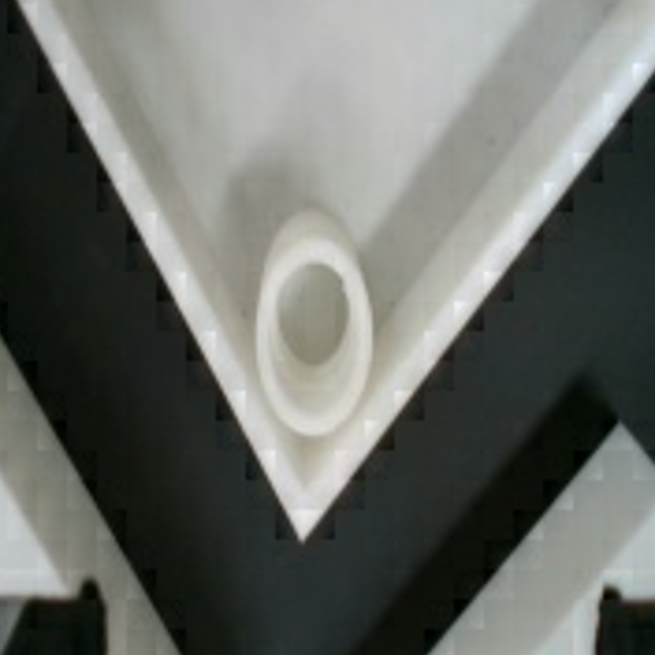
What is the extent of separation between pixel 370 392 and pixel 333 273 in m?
0.026

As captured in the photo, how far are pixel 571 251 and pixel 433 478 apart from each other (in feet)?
0.201

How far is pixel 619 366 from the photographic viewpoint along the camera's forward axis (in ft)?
0.661

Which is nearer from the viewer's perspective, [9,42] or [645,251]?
[9,42]

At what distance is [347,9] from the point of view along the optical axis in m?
0.175

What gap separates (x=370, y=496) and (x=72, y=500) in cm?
9.8

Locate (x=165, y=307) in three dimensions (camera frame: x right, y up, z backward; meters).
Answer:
(-0.052, 0.004, -0.187)

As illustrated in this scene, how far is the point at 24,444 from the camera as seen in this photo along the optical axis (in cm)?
17.8

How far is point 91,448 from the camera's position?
19.3cm

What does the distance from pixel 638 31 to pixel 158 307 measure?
0.148 metres

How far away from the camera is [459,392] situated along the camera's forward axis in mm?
199

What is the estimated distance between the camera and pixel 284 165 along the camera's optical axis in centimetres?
18.2

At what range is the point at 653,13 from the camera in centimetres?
16.5

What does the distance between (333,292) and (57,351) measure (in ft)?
0.292

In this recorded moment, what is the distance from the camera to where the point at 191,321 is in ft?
0.547

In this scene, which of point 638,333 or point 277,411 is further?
point 638,333

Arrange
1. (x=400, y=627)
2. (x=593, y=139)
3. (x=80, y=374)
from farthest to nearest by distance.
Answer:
1. (x=400, y=627)
2. (x=80, y=374)
3. (x=593, y=139)

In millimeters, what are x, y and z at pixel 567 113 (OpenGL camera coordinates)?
(70, 35, -174)

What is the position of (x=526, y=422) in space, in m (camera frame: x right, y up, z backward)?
(0.068, -0.018, -0.202)

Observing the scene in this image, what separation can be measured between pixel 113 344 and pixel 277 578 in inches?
2.82

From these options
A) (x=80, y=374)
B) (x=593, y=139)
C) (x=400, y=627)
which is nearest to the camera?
(x=593, y=139)

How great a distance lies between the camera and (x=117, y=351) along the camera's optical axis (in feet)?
0.618
